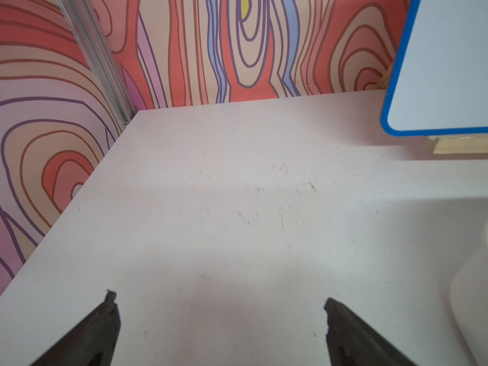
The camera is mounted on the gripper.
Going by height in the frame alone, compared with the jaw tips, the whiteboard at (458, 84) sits higher.
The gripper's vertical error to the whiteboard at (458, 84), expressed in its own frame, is 0.08 m up.
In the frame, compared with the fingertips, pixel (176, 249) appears higher.
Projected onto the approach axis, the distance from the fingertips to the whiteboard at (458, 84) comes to 0.14 m.
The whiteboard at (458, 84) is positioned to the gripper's right.
